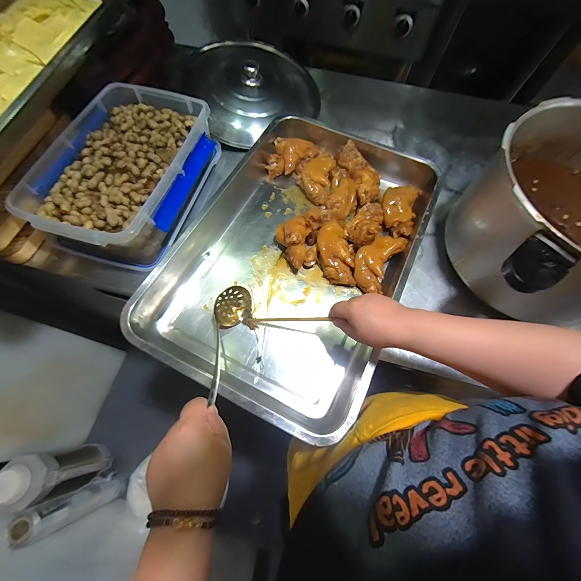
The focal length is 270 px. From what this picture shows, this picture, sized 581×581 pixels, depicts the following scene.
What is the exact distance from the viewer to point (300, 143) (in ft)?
2.03

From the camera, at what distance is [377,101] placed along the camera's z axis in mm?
714

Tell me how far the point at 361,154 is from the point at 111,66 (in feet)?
1.82

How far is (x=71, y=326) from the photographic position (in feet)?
3.12

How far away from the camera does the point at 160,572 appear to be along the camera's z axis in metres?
0.20

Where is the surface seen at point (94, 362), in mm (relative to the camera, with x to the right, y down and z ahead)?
(-729, 269, 1020)

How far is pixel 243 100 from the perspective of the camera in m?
0.66

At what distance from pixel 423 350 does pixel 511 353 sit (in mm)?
80

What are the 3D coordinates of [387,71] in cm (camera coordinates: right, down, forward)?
(47.1, -106.0, 132.6)

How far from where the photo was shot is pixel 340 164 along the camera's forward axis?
23.94 inches

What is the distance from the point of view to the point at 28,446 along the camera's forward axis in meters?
0.86

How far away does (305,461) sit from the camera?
0.42 metres

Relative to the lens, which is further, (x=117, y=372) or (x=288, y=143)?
(x=117, y=372)

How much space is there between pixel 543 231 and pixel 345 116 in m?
0.56

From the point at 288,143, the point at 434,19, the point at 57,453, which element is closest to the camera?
the point at 288,143

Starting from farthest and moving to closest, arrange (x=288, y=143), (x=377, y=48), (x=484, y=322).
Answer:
(x=377, y=48) → (x=288, y=143) → (x=484, y=322)

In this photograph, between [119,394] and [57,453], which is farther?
[119,394]

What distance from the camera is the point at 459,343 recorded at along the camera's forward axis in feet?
0.99

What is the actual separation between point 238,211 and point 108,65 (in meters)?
0.39

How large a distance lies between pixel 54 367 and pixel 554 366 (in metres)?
1.20

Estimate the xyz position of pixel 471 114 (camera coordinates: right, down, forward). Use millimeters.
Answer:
(494, -479, 748)

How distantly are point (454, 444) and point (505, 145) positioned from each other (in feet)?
1.38

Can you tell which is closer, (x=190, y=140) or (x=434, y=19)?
(x=190, y=140)
